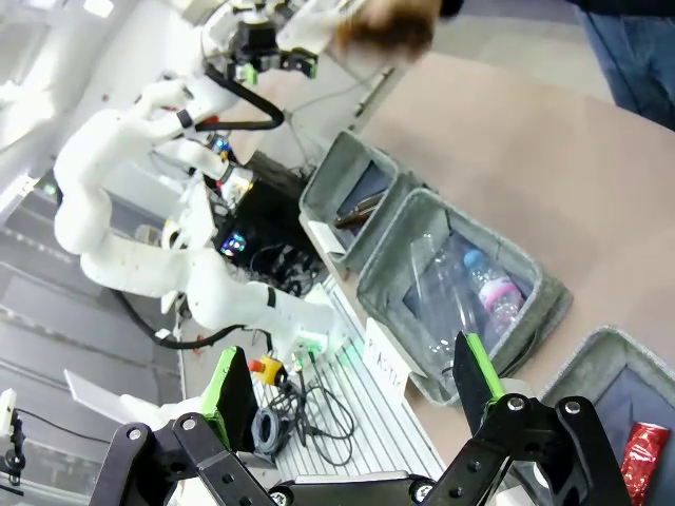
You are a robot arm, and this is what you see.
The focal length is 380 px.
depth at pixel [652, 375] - 297 mm
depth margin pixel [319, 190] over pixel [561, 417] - 791 mm
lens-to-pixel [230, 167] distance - 1830 mm
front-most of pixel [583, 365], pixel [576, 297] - pixel [583, 365]
